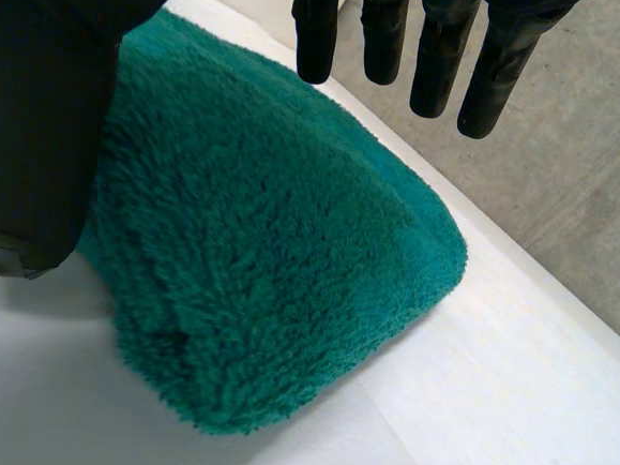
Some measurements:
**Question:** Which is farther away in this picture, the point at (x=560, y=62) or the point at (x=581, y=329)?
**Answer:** the point at (x=560, y=62)

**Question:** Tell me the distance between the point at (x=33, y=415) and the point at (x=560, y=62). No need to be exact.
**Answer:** around 28 inches

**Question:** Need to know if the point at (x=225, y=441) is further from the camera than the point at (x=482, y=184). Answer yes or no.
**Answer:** no

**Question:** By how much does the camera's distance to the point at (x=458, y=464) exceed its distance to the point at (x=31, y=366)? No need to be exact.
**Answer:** around 2 inches

